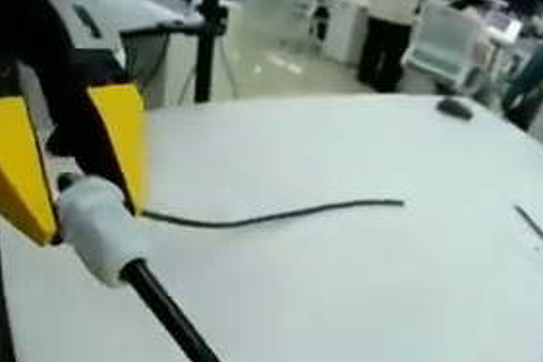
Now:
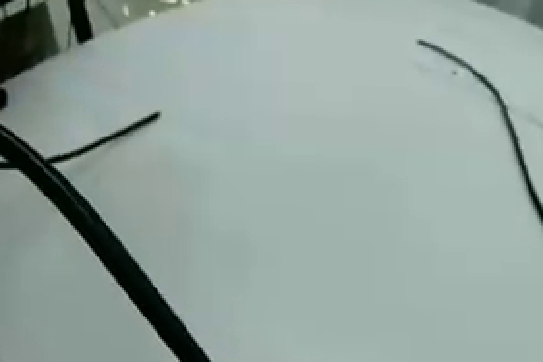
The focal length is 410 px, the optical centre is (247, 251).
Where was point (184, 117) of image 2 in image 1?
[286, 228]
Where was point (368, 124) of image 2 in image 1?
[448, 290]
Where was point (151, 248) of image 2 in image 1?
[229, 359]
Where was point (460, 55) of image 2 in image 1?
out of view
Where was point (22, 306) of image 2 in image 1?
out of view
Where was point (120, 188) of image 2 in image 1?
[212, 285]
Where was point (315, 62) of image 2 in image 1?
[416, 205]
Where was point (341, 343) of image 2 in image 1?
out of view
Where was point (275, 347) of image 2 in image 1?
out of view
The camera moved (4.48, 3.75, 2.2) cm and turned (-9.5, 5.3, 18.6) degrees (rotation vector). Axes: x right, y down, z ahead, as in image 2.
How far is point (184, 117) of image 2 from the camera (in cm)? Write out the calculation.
Same point in image 1: (286, 228)
Lens distortion: too large to triangulate
Depth ~ 39.3 cm
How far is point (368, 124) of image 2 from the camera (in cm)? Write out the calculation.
Same point in image 1: (448, 290)
Lens distortion: too large to triangulate
Depth ~ 37.6 cm
